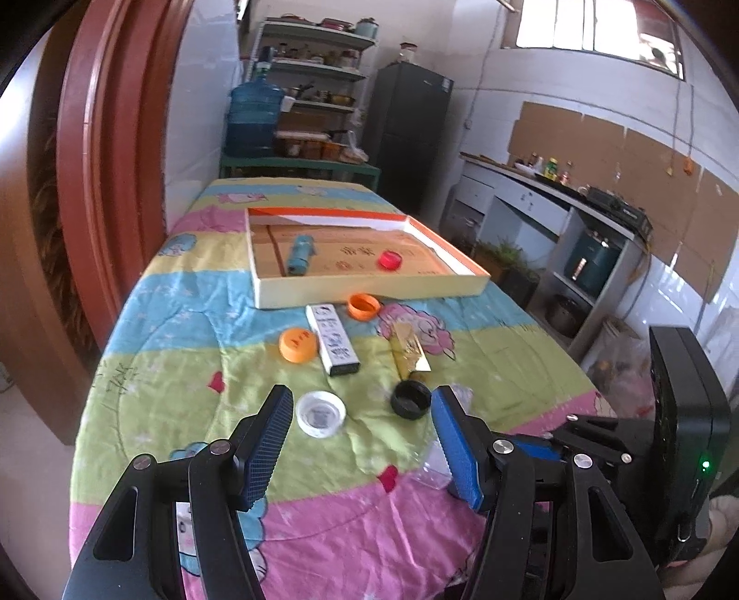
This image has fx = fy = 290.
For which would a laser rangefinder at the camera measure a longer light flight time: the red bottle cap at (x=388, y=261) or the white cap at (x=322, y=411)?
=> The red bottle cap.
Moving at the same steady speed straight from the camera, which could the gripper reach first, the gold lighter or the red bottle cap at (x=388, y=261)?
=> The gold lighter.
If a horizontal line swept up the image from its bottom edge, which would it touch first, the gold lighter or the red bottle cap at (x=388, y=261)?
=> The gold lighter.
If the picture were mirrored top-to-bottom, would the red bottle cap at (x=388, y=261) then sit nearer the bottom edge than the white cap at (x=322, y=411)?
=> Yes.
